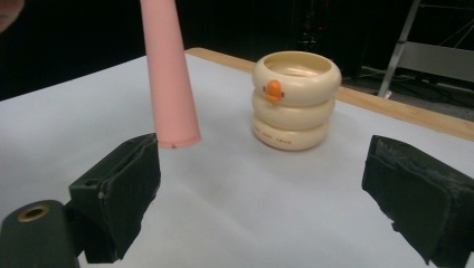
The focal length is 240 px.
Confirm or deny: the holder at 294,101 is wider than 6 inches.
no
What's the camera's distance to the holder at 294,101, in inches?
10.2 inches
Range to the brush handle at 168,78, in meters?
0.147 meters
